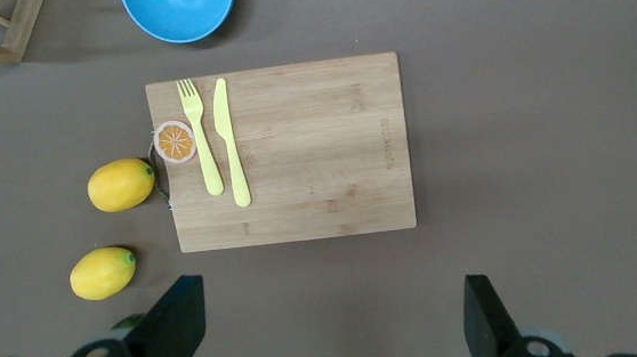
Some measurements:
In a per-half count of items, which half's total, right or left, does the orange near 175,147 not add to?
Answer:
right
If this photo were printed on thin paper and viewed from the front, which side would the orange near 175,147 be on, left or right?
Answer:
left
